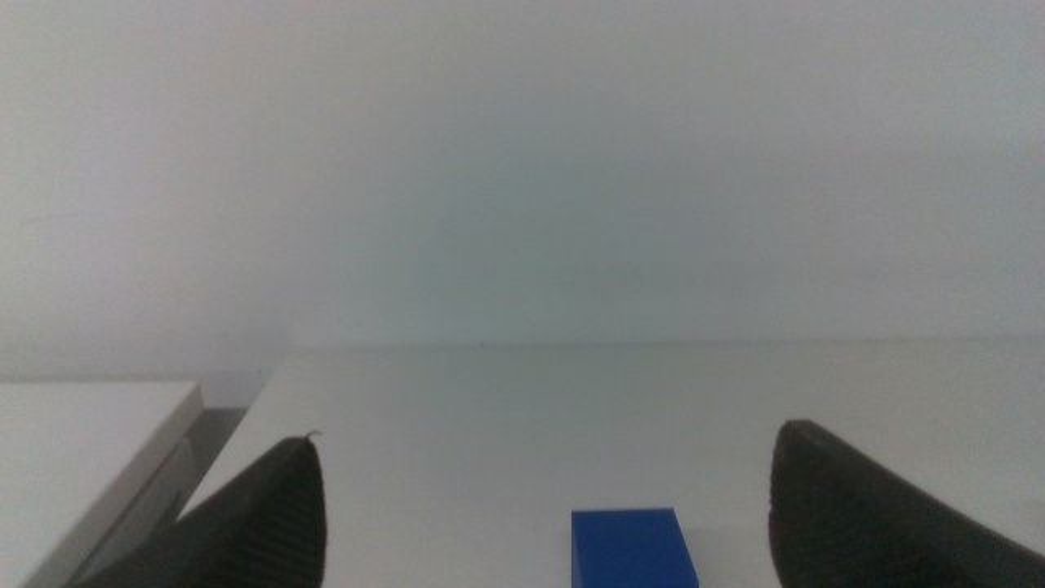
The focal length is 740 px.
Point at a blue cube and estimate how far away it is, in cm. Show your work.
Pixel: (634, 549)
Opposite edges: (572, 547), (686, 547)
Size in pixels = 686 - 572 = 114 px
Physical size ≈ 5.2 cm
Depth = focal length * physical size / size in pixels = 740 * 5.2 / 114 = 33.8 cm
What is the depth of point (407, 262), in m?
0.63
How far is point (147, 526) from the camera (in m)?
0.50
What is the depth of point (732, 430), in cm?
52.6
